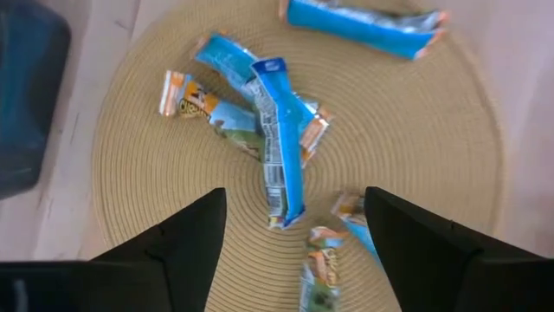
From where the picture was taken, the Granola Bars near 281,138 is about 20.6 cm away.
From where the picture was taken, the spot at pixel 411,230 is about 7.7 cm away.
From where the picture was taken, the spot at pixel 239,32 is about 24.8 cm away.
From where the picture was taken, the spot at pixel 110,219 is about 26.8 cm away.
